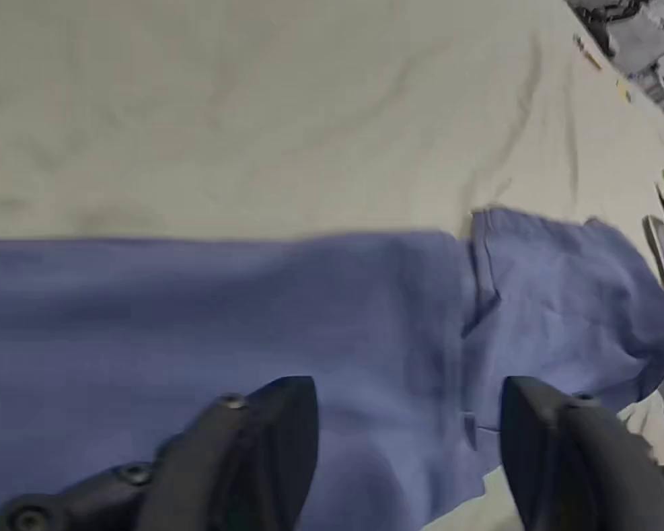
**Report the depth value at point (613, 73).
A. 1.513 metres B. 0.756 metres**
B

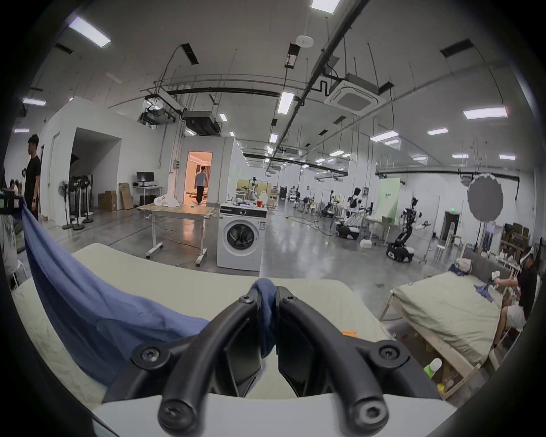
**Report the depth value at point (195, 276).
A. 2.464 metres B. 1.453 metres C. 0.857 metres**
C

